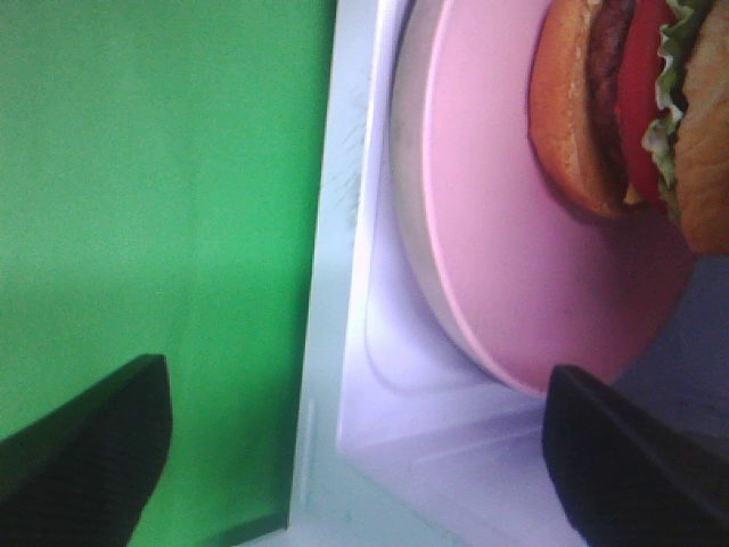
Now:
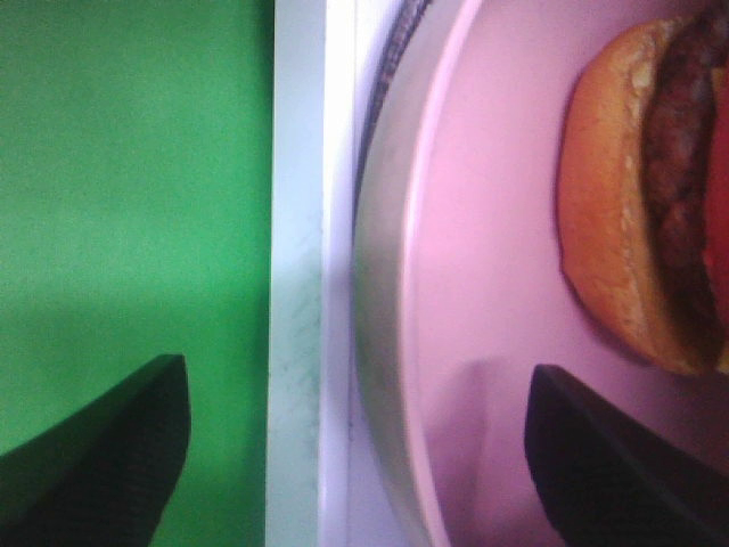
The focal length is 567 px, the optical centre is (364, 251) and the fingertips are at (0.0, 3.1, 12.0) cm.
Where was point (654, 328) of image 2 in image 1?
[584, 171]
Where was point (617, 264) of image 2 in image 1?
[564, 123]
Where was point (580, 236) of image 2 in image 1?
[542, 106]
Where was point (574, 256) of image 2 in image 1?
[537, 122]
